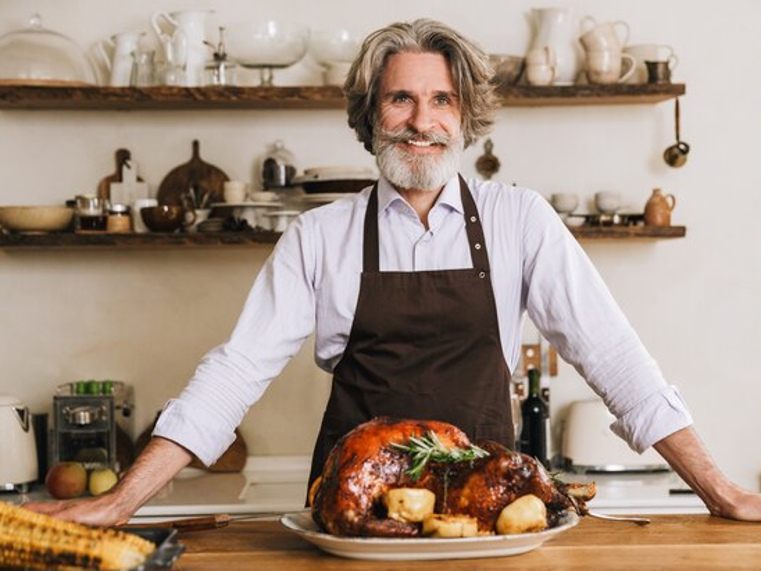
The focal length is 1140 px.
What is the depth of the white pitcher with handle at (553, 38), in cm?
378.9
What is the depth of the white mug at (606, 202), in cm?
376.6
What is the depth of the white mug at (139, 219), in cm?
380.7
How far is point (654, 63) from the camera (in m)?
3.807
